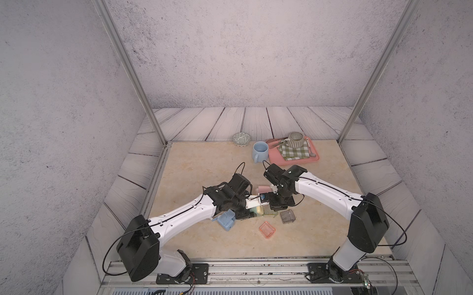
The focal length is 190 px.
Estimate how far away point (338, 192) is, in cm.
50.8
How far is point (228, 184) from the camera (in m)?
0.634
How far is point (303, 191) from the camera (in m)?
0.572
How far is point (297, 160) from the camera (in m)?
1.132
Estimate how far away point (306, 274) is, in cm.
75.1
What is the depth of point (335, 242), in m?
0.824
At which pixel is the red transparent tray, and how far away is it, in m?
(265, 228), 0.870 m
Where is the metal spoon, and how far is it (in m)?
(312, 155), 1.144 m
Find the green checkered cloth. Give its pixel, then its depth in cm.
(288, 153), 114.7 cm
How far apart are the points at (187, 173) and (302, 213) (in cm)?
66.2
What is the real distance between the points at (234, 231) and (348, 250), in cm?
47.1
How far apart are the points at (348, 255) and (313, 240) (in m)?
0.278
